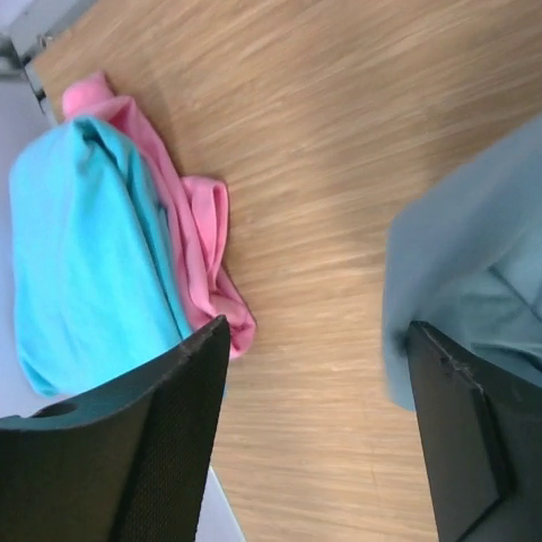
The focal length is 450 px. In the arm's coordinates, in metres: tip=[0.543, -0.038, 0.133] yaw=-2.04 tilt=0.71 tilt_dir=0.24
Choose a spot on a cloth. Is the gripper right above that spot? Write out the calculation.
Cloth: pixel (193, 200)
Going straight down, the gripper lands at: (423, 244)
Error right in the image ≈ -0.156 m
Error up in the image ≈ 0.011 m
Image right, in the arm's axes = (cos(yaw), sin(yaw)) = (cos(-2.04), sin(-2.04)) = (-0.452, -0.892)
Image up, in the arm's axes = (-sin(yaw), cos(yaw)) = (0.892, -0.452)
Move = error right · image right + error up · image up = -0.156 · (-0.452, -0.892) + 0.011 · (0.892, -0.452) = (0.080, 0.134) m
New position = tip + move = (0.543, -0.038) + (0.080, 0.134) = (0.623, 0.096) m
Length of the move = √(0.080² + 0.134²) = 0.156 m
Lined up (within 0.02 m)? 0.156 ≥ 0.02, so no
